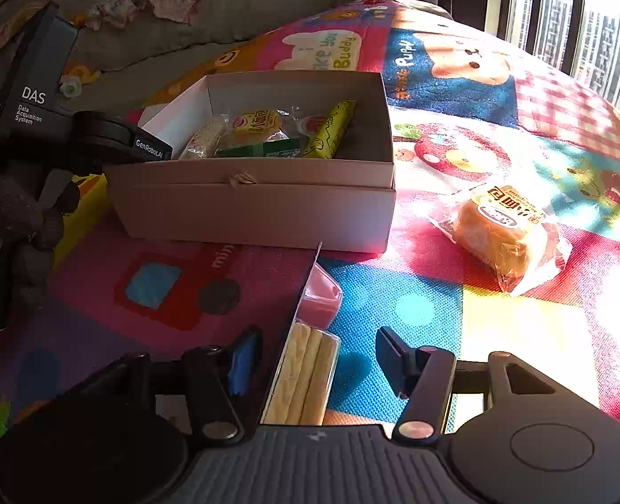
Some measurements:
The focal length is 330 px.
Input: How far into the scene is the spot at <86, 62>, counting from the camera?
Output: It's 1166 millimeters away.
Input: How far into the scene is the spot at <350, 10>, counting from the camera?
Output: It's 547 millimeters away.
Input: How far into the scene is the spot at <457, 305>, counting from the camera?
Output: It's 186 millimeters away.
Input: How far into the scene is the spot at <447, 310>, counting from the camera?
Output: It's 184 millimeters away.
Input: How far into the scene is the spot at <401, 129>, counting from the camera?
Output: It's 351 millimeters away.
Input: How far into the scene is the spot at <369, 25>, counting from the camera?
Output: It's 467 millimeters away.
